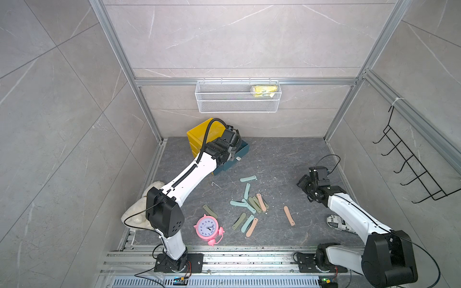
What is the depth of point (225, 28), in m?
0.76
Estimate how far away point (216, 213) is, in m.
0.89
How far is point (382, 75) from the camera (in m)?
0.82
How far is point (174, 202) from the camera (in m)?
0.45
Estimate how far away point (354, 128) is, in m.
1.00
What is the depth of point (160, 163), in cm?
110.4
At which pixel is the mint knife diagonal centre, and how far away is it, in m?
(243, 200), 0.933 m
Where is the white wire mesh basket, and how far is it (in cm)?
(250, 96), 91.4 cm
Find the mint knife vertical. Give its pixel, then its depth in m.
(246, 192), 0.964 m
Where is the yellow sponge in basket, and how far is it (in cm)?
(259, 91), 86.6 cm
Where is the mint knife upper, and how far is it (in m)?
(245, 179), 1.016 m
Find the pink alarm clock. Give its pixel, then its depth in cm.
(207, 227), 82.2 cm
